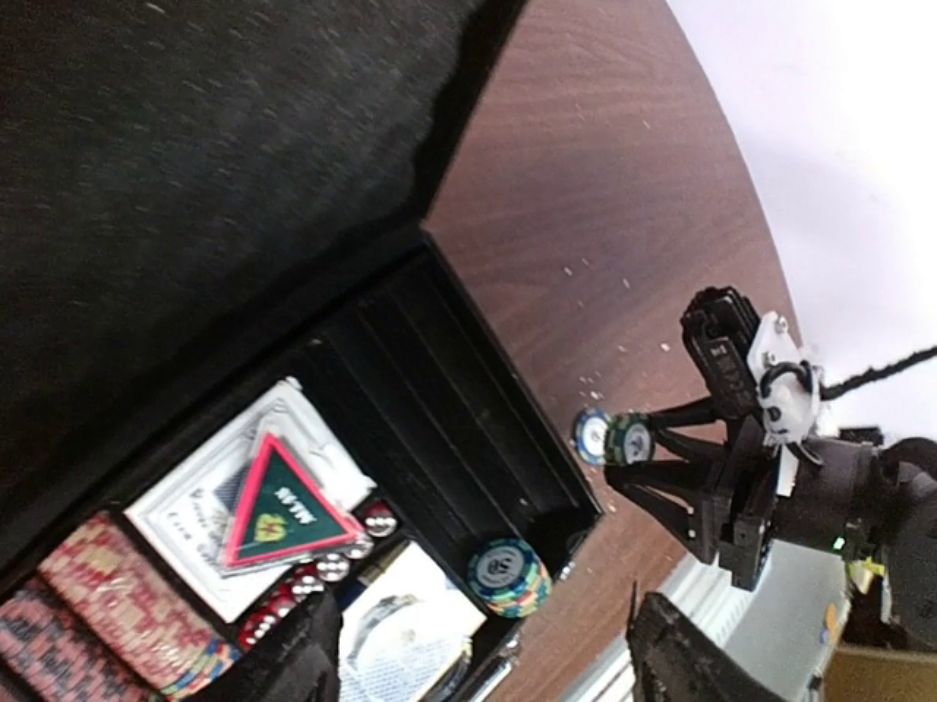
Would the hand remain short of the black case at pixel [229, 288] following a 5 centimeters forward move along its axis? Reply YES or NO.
YES
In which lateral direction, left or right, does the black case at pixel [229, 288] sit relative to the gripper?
left
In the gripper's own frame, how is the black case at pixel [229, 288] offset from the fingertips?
9.6 centimeters to the left; 4.4 centimeters up; 9.9 centimeters forward
